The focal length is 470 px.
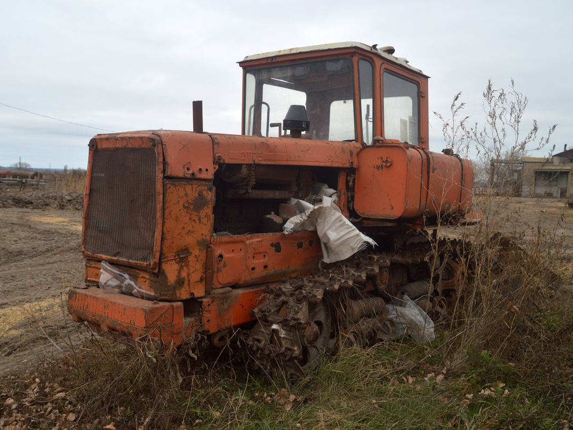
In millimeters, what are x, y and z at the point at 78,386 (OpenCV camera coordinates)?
(-1415, 1165, 3186)

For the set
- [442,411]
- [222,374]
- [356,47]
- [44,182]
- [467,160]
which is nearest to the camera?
[442,411]

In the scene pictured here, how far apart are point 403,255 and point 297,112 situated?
173 centimetres

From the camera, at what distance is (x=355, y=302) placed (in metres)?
4.07

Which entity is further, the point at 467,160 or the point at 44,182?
the point at 44,182

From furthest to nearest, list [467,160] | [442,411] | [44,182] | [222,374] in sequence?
[44,182], [467,160], [222,374], [442,411]

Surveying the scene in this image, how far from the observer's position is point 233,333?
3501 millimetres

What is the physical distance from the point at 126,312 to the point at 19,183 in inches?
926

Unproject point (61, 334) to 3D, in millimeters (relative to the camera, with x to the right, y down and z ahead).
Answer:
(-2143, 1139, 4440)

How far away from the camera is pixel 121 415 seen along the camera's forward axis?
2969mm

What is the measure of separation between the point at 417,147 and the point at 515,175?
905mm

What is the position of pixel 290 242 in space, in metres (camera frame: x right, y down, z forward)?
(0.03, 0.23, 3.96)

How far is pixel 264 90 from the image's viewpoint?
4976 millimetres

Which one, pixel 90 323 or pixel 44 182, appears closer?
pixel 90 323

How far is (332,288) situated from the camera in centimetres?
355

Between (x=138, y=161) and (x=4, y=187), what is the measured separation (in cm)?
2216

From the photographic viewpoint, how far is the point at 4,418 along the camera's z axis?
2896 mm

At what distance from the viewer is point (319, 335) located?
12.5ft

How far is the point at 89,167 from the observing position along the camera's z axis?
364 centimetres

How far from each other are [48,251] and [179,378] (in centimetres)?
739

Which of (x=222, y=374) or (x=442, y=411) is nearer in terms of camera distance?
(x=442, y=411)

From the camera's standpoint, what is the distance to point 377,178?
171 inches

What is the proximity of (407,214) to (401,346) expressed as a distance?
1175mm
